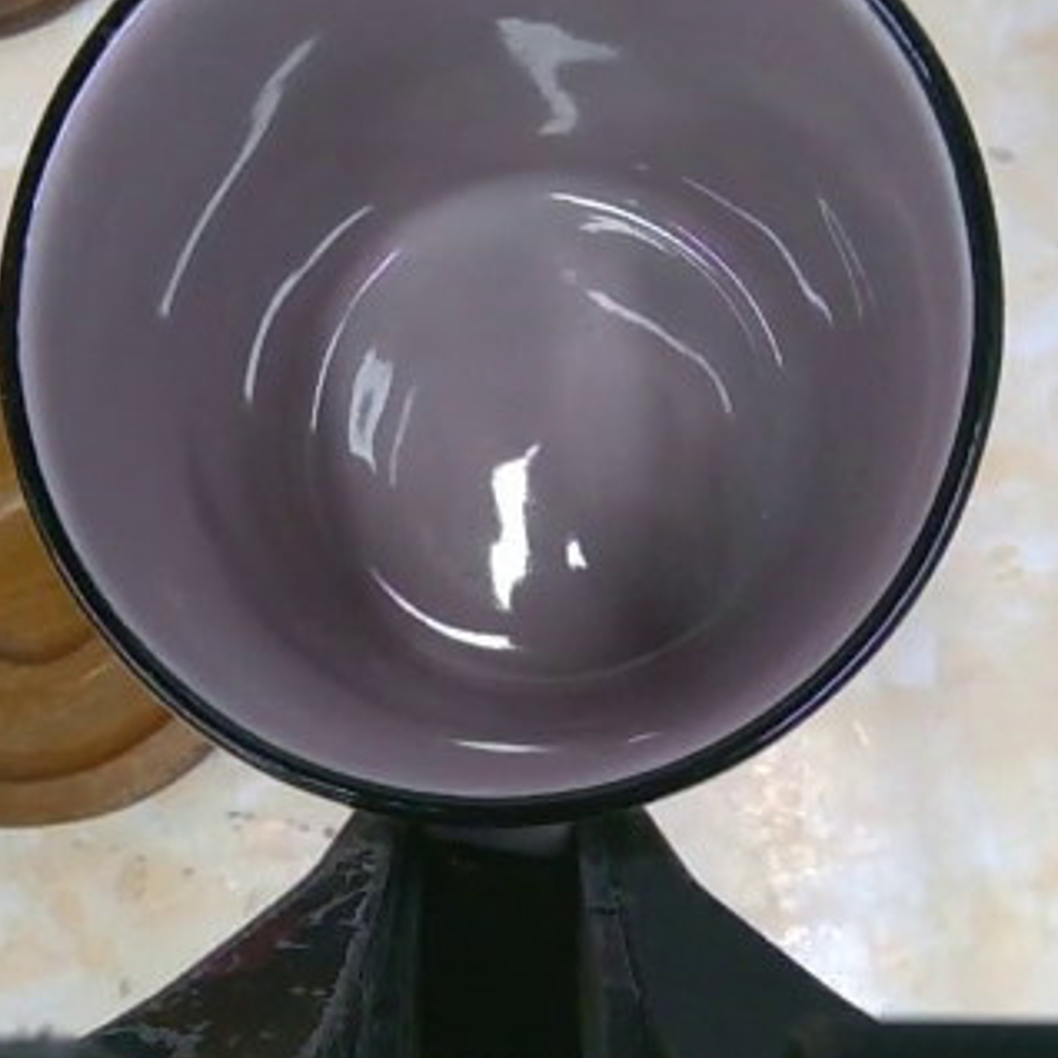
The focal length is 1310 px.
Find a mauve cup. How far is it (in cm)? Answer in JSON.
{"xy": [500, 307], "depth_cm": 15.5}
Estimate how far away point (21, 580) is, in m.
0.280
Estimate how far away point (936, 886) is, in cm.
28.4
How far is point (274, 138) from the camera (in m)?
0.136
